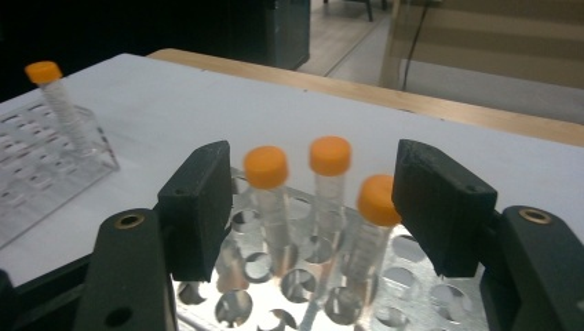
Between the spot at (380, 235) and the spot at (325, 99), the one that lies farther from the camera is the spot at (325, 99).
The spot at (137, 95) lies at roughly 46.4 centimetres from the camera.
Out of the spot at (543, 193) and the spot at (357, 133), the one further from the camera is the spot at (357, 133).
